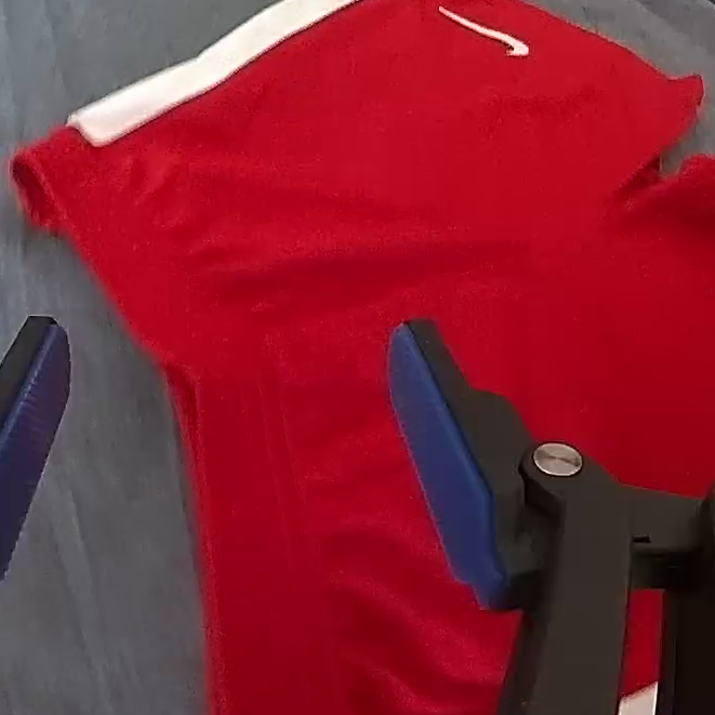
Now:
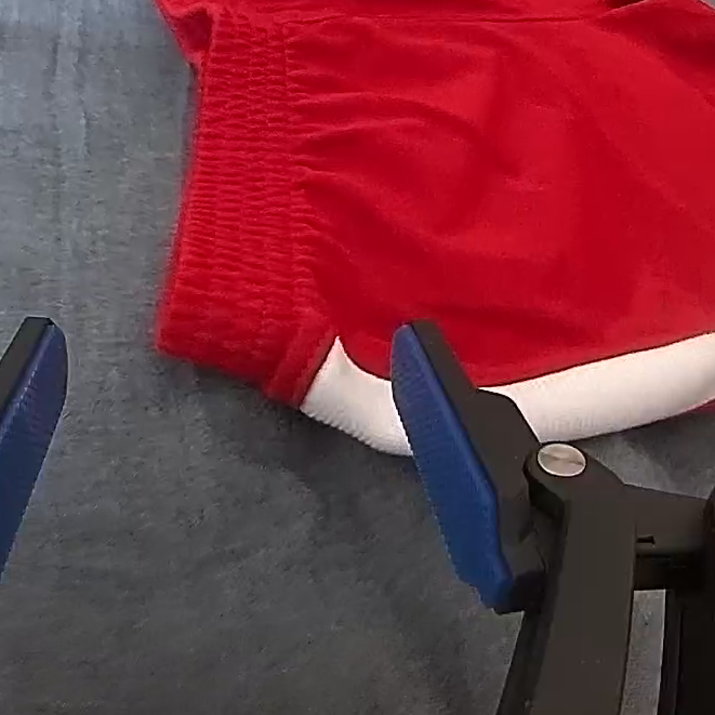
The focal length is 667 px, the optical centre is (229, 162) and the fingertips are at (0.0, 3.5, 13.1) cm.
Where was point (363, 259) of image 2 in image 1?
[398, 682]
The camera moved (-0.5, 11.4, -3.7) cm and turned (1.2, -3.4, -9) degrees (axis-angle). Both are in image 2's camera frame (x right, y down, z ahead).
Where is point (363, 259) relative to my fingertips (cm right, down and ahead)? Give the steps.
Match in image 1: (398, 682)
Lens distortion: too large to triangulate
Estimated depth ≈ 16.5 cm
Right of the camera = (x - centre x) * depth / focal length = (363 - 229) * 16.5 / 667 = 3.3 cm
Down from the camera = (y - centre y) * depth / focal length = (259 - 162) * 16.5 / 667 = 2.4 cm
From the fingertips = (right, down, depth) - fingertips = (3.3, 2.4, 16.5) - (0.0, 3.5, 13.1) = (3.3, -1.1, 3.4) cm
Between the fingers? no
